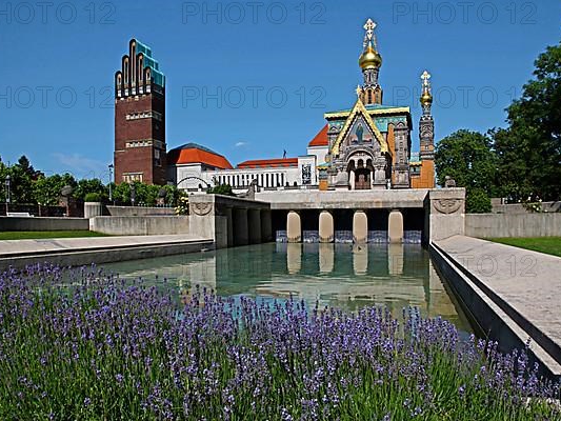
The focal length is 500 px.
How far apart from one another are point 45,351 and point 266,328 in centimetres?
194

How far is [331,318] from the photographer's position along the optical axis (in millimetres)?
4640

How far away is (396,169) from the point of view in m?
59.8

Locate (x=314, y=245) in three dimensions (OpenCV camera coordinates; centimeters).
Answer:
(210, 220, 3107)

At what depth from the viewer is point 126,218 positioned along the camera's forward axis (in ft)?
88.0

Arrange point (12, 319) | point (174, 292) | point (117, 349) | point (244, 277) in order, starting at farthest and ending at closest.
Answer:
point (244, 277) → point (174, 292) → point (12, 319) → point (117, 349)

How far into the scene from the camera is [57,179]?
56.4 metres

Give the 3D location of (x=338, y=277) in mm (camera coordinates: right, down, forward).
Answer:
(1563, 1802, 13447)

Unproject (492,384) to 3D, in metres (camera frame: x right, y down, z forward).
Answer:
(1.39, 1.14, 3.26)

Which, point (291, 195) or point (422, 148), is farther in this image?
point (422, 148)

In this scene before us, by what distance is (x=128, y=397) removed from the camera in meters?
3.30

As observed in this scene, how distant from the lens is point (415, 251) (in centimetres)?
2562

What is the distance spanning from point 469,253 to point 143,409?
11726 millimetres

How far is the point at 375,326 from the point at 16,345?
129 inches

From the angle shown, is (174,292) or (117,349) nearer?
(117,349)

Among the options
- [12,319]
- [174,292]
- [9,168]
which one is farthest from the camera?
[9,168]

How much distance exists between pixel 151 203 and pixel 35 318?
172 ft

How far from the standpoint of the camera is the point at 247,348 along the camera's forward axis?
13.7ft

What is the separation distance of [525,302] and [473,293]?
2016 mm

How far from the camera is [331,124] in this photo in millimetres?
64190

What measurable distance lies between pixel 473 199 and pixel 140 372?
3010 cm

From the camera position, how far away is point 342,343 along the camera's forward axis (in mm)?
3832

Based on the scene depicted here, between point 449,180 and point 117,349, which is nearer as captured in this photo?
point 117,349
